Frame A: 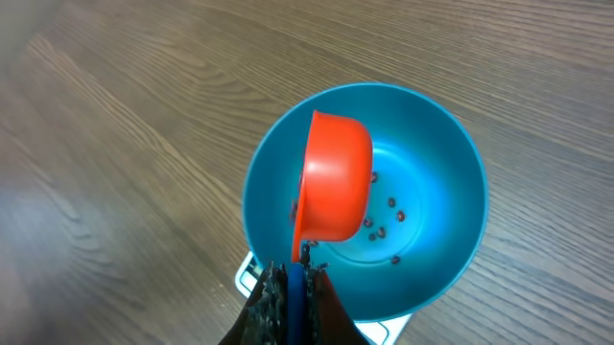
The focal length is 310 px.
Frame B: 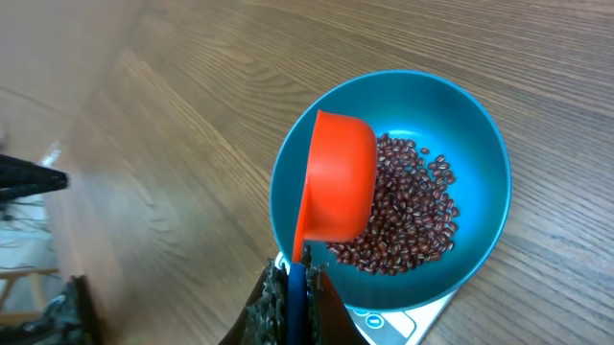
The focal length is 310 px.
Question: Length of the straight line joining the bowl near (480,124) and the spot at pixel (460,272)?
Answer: About 92 mm

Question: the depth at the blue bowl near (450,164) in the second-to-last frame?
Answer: About 227 mm

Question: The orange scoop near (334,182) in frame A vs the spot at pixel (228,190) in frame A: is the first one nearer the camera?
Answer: Yes

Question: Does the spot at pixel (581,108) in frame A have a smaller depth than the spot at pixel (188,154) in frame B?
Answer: Yes

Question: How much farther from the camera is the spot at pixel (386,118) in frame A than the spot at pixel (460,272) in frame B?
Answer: 70 mm

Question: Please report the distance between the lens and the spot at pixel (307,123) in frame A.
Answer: About 262 mm

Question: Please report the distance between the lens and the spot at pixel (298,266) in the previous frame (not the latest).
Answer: About 89 mm

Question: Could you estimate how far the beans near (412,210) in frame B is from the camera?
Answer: About 245 mm

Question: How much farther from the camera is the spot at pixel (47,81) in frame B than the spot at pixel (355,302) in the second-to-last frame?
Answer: 508 mm

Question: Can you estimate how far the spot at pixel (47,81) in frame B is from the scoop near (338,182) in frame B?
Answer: About 885 mm

